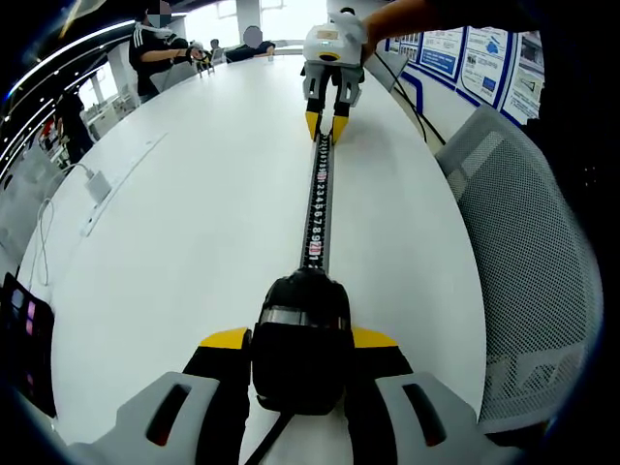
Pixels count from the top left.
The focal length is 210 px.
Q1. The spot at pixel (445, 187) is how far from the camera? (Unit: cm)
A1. 25.7 cm

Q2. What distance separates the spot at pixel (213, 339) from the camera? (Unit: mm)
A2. 87 mm

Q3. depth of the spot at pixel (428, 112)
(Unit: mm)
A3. 2229 mm

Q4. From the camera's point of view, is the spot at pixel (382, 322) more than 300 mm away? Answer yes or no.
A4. no

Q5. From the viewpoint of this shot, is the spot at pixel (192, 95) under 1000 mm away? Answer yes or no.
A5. yes

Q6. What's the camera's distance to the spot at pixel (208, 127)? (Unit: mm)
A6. 362 mm

